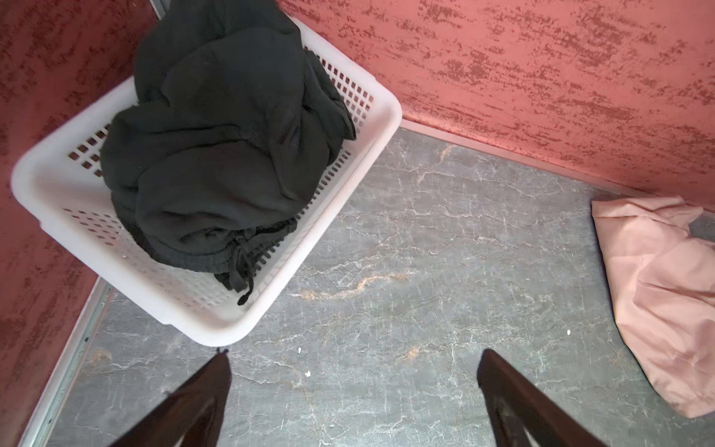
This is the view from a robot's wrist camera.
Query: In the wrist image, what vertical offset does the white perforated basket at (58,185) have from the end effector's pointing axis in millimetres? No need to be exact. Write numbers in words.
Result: Up by five millimetres
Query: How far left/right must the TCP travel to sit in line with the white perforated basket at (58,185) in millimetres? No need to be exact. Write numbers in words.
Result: Left by two hundred ninety-four millimetres
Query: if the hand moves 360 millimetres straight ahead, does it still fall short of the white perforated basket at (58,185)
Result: No
